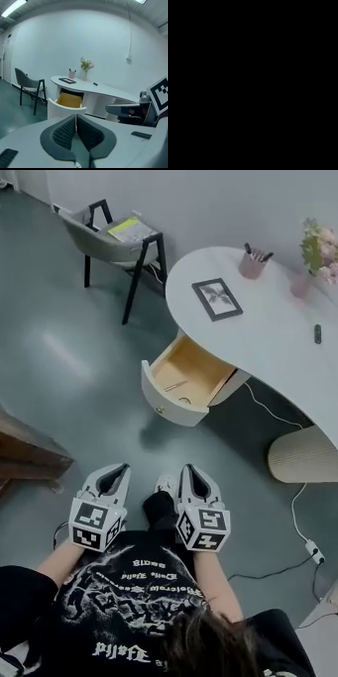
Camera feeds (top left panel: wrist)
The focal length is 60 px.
<question>I'd like to know the distance between the drawer at 68,101 and the point at 122,68. (Unit: centimeters)</question>
<answer>107.4 cm</answer>
<question>Would you say the drawer at 68,101 is behind the point at 122,68, depth-wise, from the camera's view? True or false?</question>
<answer>false</answer>
<question>I want to know how far the point at 54,98 is from the camera. (Unit: centimeters)</question>
<answer>122.9 cm</answer>
<question>how much deeper in the frame is the point at 64,66 than the point at 68,109
(Unit: centimeters)</question>
<answer>76.7 cm</answer>
<question>farther from camera: the point at 48,110 or the point at 107,117?</question>
<answer>the point at 107,117</answer>
<question>Compute the depth of the point at 115,78 in camera coordinates. (Unit: centimeters)</question>
<answer>108.5 cm</answer>
<question>distance the point at 115,78 and the point at 107,117
(Unit: centimeters)</question>
<answer>68.3 cm</answer>
